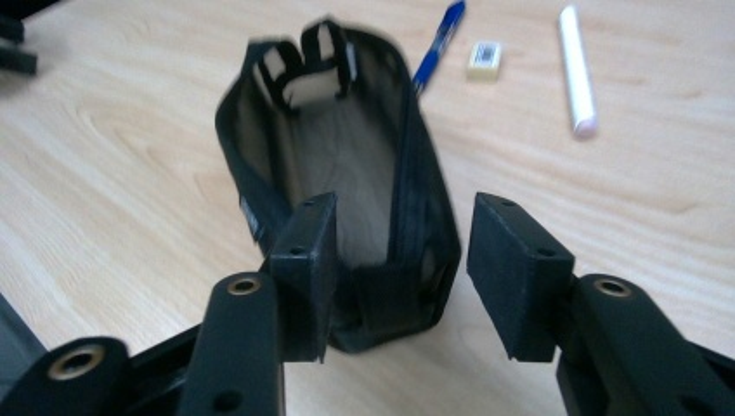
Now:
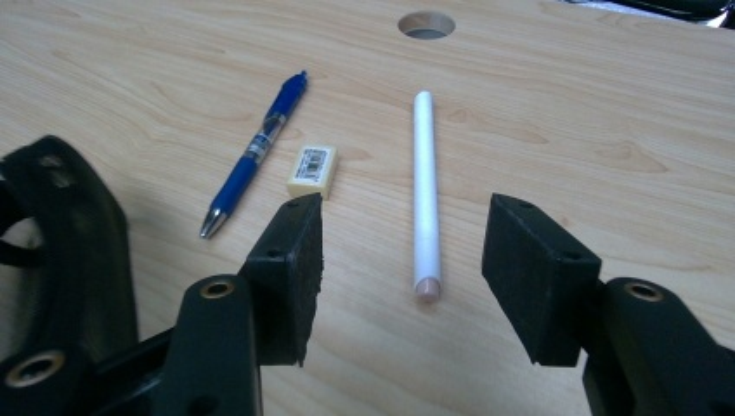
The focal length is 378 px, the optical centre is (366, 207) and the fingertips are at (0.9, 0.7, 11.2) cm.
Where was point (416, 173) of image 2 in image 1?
[569, 60]
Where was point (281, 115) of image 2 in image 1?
[450, 27]
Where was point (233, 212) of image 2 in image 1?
[426, 87]
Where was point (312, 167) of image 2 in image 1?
[486, 55]
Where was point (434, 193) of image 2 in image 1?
[586, 71]
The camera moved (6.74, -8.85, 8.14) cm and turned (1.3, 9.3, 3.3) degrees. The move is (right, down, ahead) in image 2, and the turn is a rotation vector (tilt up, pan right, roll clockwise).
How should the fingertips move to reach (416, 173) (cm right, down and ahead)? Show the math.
Same point in image 1: (569, 60)
Lens distortion: small
Corrected for the turn = (569, 60) rotated by (-1.3, -9.3, -3.3) degrees = (487, 70)
Disparity in y = 70 − 173 = -103 px
Pixels from centre = 70 − 207 = -137 px
Depth = (focal length × move down − pixels from centre × move ahead) ÷ disparity = (378 × (-8.85) − (-137) × 8.14) ÷ (-103) = (-3345.3 − (-1115.18)) ÷ (-103) = -2230.12 ÷ (-103) = 21.7 cm
Right of the camera = (x − centre x) × depth ÷ focal length = (416 − 366) × 21.7 ÷ 378 = 2.9 cm
Down from the camera = (y − centre y) × depth ÷ focal length = (173 − 207) × 21.7 ÷ 378 = -2.0 cm
Offset = (right, down, depth) − fingertips = (2.9, -2.0, 21.7) − (0.9, 0.7, 11.2) = (2.0, -2.7, 10.5) cm
Would the fingertips close on that exact spot? no
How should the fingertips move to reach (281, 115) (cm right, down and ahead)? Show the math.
Same point in image 1: (450, 27)
Lens distortion: small
Corrected for the turn = (450, 27) rotated by (-1.3, -9.3, -3.3) degrees = (377, 38)
Disparity in x = 377 − 281 = 96 px
Pixels from centre = 377 − 366 = 11 px
Depth = (focal length × move right − pixels from centre × move ahead) ÷ disparity = (378 × 6.74 − 11 × 8.14) ÷ 96 = (2547.72 − 89.54) ÷ 96 = 2458.18 ÷ 96 = 25.6 cm
Right of the camera = (x − centre x) × depth ÷ focal length = (281 − 366) × 25.6 ÷ 378 = -5.8 cm
Down from the camera = (y − centre y) × depth ÷ focal length = (115 − 207) × 25.6 ÷ 378 = -6.2 cm
Offset = (right, down, depth) − fingertips = (-5.8, -6.2, 25.6) − (0.9, 0.7, 11.2) = (-6.7, -6.9, 14.4) cm
Would the fingertips close on that exact spot? no
